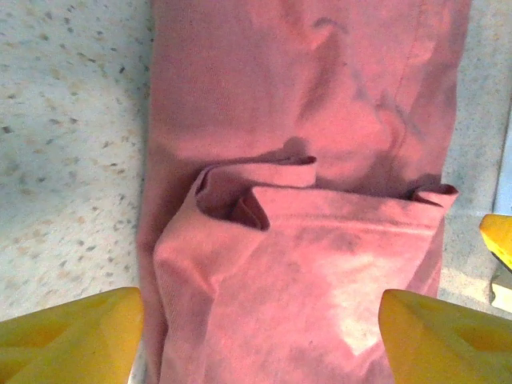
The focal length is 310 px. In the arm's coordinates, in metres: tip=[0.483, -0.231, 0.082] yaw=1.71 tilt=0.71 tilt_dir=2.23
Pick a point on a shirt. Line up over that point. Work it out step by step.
Shirt: pixel (304, 144)
Spot straight below the gripper: (201, 265)
Error right in the image ~ 0.067 m
Error up in the image ~ 0.049 m
Image right, in the arm's axes = (cos(yaw), sin(yaw)) = (cos(1.71), sin(1.71)) = (-0.139, 0.990)
Image up, in the arm's axes = (-sin(yaw), cos(yaw)) = (-0.990, -0.139)
Move = error right * image right + error up * image up = 0.067 * (-0.139, 0.990) + 0.049 * (-0.990, -0.139) = (-0.058, 0.060) m
Target = tip + move = (0.483, -0.231) + (-0.058, 0.060) = (0.425, -0.171) m
Distance to move = sqrt((-0.058)**2 + 0.060**2) = 0.083 m
Lined up before the move (within 0.02 m)? 0.083 >= 0.02, so no
